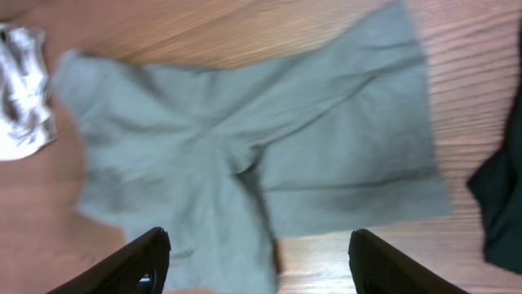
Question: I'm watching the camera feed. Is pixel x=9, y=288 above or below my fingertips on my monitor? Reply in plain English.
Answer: In the picture, pixel x=9, y=288 is below the fingertips.

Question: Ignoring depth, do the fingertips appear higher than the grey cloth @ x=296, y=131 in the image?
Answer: No.

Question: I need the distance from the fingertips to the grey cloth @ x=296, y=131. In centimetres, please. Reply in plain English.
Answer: Approximately 27.1cm.

